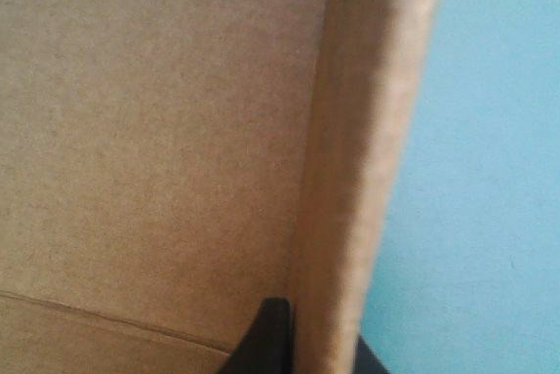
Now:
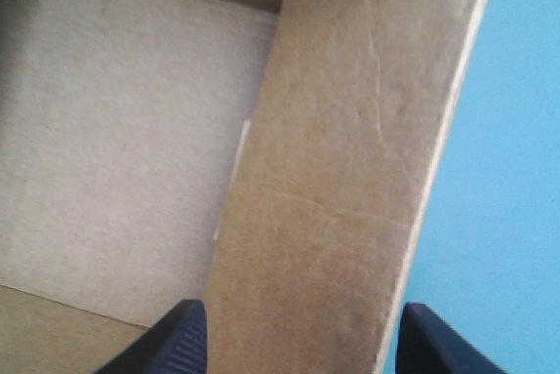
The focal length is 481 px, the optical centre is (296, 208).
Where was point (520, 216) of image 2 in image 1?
[507, 114]
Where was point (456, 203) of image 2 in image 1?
[448, 108]
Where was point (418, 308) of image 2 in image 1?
on the gripper
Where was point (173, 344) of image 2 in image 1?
on the gripper
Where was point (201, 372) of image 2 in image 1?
on the gripper
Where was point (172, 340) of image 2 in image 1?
on the gripper
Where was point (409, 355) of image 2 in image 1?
on the gripper
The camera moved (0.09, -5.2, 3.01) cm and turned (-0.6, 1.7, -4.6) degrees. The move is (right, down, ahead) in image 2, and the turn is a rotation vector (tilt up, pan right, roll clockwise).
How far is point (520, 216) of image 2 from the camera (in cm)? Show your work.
Match in image 1: (507, 114)
Lens distortion: small
Corrected for the turn = (507, 114) rotated by (0.6, -1.7, 4.6) degrees = (498, 126)
Disparity in y = 126 − 216 = -90 px
Pixels from centre = 126 − 208 = -82 px
Depth = (focal length × move down − pixels from centre × move ahead) / disparity = (481 × (-5.2) − (-82) × 3.01) / (-90) = (-2501.2 − (-246.82)) / (-90) = -2254.38 / (-90) = 25.0 cm
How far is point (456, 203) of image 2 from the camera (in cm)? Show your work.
Match in image 1: (448, 108)
Lens distortion: small
Corrected for the turn = (448, 108) rotated by (0.6, -1.7, 4.6) degrees = (440, 116)
Disparity in y = 116 − 203 = -87 px
Pixels from centre = 116 − 208 = -92 px
Depth = (focal length × move down − pixels from centre × move ahead) / disparity = (481 × (-5.2) − (-92) × 3.01) / (-87) = (-2501.2 − (-276.92)) / (-87) = -2224.28 / (-87) = 25.6 cm
